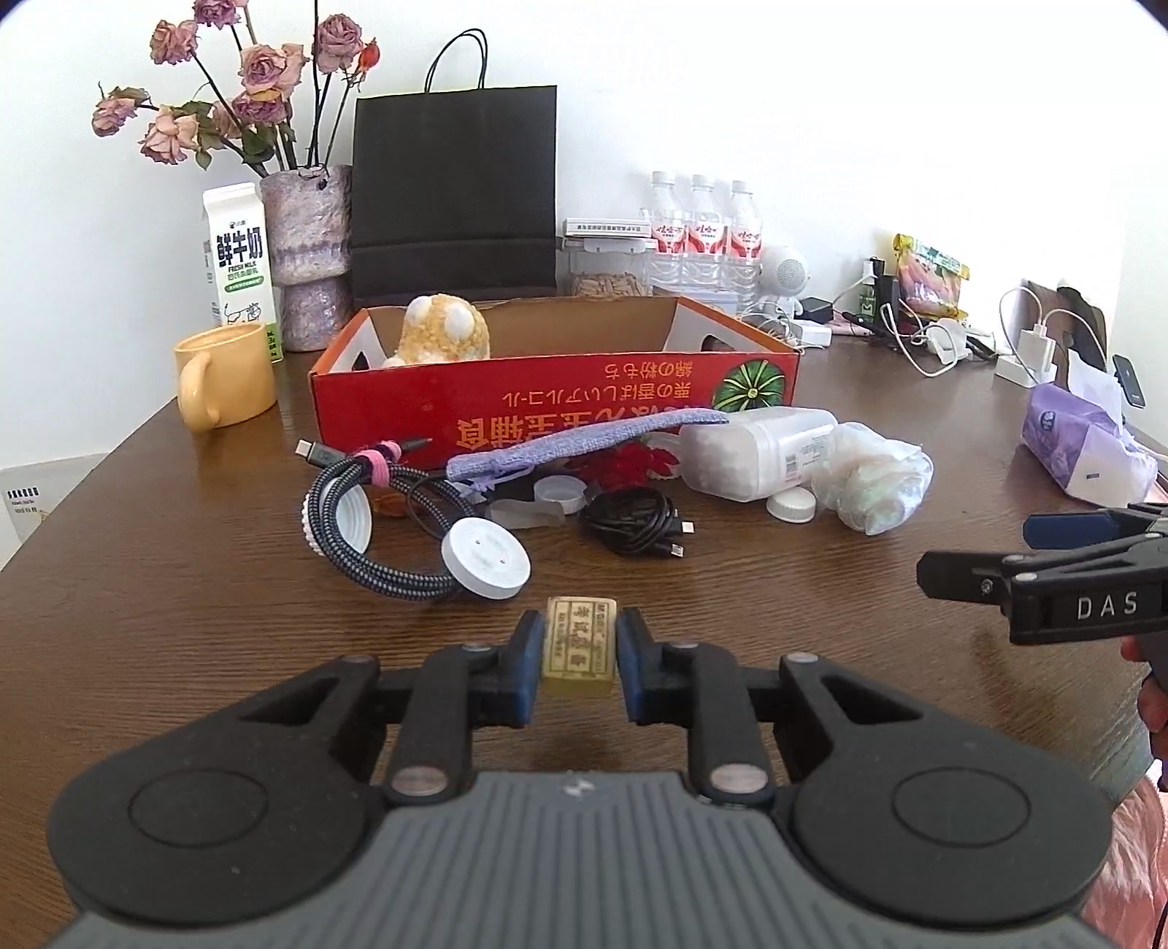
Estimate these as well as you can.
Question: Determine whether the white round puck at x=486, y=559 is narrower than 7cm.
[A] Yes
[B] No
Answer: [A] Yes

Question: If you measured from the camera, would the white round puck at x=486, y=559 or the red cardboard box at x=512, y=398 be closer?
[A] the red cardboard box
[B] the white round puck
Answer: [B] the white round puck

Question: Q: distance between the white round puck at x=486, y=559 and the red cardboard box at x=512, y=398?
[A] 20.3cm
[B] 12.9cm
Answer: [B] 12.9cm

